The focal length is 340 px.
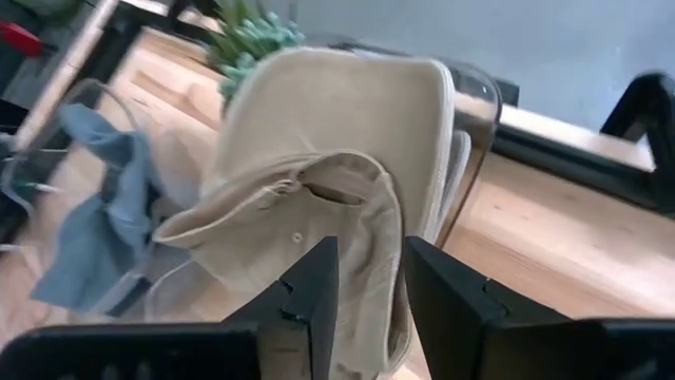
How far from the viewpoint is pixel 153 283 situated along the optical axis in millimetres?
318

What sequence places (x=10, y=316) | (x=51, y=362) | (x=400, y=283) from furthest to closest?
(x=10, y=316) > (x=400, y=283) > (x=51, y=362)

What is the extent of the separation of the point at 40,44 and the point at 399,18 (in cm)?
298.7

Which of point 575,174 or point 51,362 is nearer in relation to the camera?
point 51,362

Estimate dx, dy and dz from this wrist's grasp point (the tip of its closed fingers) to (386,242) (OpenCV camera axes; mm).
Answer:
(12, 9, 72)

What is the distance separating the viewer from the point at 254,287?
267 millimetres

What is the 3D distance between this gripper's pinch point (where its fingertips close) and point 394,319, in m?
0.070

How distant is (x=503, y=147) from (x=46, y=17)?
3710mm

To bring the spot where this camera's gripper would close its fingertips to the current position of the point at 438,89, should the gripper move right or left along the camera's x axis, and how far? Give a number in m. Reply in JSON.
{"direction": "right", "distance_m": 0.040}

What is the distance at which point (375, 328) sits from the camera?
0.527 feet

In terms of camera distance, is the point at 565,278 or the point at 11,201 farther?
the point at 11,201

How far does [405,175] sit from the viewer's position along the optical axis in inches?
7.52

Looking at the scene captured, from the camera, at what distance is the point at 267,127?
0.236m

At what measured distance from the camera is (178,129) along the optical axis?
17.93 inches

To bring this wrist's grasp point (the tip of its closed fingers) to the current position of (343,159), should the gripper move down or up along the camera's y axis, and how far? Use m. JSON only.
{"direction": "up", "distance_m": 0.039}

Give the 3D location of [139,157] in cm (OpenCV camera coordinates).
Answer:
(-17.6, -2.8, 29.2)

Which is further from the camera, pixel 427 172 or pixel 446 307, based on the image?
pixel 427 172

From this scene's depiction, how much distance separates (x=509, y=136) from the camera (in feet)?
0.868

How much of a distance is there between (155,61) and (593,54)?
1.236 m

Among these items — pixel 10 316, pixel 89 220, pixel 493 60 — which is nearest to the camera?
pixel 89 220

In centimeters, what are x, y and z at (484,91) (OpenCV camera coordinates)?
(11.5, -8.1, 27.7)

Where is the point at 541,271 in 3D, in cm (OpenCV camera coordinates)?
(14.1, 5.8, 24.2)

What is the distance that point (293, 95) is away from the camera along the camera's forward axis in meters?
0.237

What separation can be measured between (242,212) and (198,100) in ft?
0.927

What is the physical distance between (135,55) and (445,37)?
3.671 feet

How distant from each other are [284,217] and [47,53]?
358.4 cm

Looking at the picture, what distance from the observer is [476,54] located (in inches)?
48.82
